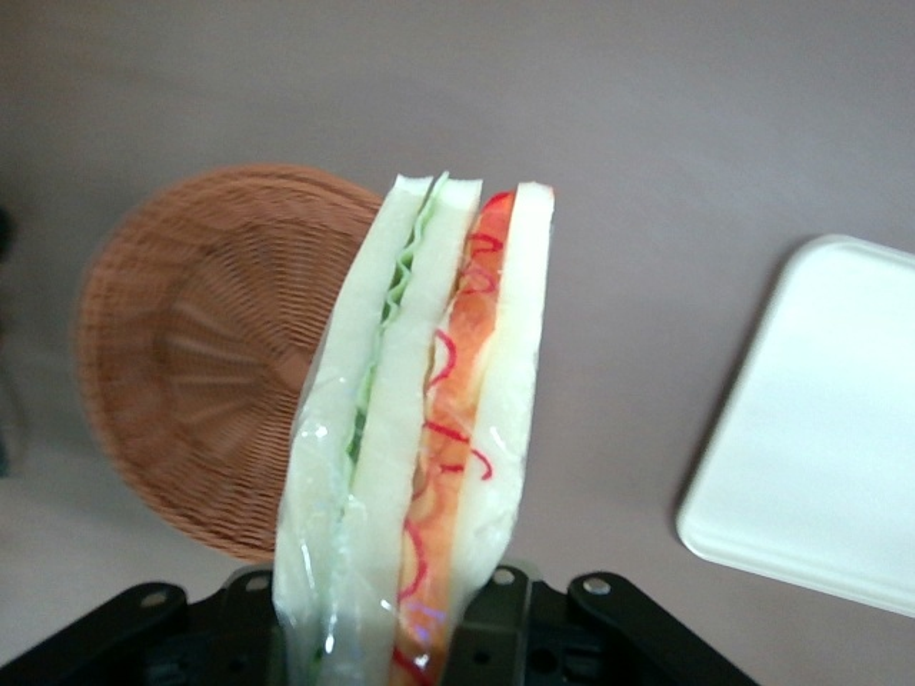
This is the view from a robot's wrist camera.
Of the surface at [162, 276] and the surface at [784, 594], the surface at [784, 594] is lower.
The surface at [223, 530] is 4.7cm above the tabletop.
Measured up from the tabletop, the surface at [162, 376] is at 1.6cm.
